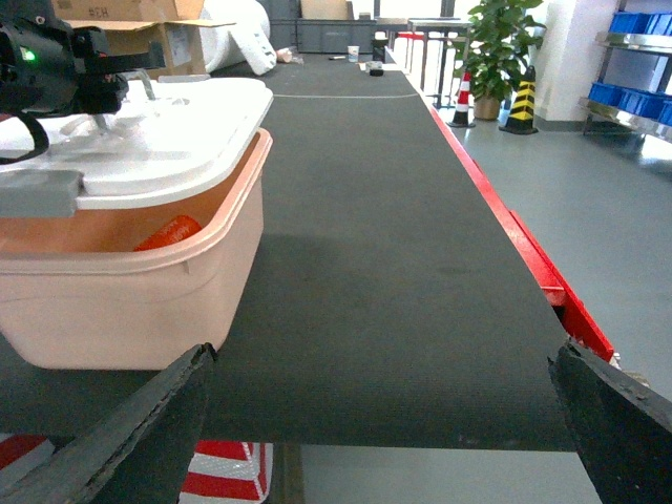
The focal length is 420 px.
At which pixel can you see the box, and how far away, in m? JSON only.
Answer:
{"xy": [125, 294], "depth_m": 0.312}

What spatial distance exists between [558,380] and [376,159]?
87.8 centimetres

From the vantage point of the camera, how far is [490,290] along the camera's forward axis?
506 mm

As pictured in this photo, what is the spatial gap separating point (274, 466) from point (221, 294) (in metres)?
0.863

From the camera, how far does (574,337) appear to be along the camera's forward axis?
47.4 cm

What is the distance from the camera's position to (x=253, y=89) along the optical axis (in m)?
0.474

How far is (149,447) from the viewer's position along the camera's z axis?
0.253ft

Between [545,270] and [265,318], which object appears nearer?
[265,318]

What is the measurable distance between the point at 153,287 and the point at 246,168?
161 millimetres

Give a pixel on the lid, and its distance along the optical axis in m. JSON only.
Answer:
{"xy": [177, 137], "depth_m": 0.339}

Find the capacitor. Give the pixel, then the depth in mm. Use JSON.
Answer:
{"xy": [167, 233], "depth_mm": 504}

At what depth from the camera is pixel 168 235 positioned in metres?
0.501

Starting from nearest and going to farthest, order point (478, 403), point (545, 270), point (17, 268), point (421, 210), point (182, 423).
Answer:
point (182, 423) → point (17, 268) → point (478, 403) → point (545, 270) → point (421, 210)

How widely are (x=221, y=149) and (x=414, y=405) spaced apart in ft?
0.908

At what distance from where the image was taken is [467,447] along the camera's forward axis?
0.390 metres

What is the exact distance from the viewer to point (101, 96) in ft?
1.080

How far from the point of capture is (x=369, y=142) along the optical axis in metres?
1.038

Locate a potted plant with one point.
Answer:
[500,46]

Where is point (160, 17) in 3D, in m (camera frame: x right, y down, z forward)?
(-0.534, -0.713, 1.216)

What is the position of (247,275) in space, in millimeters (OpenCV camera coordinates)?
(-113, 17, 493)
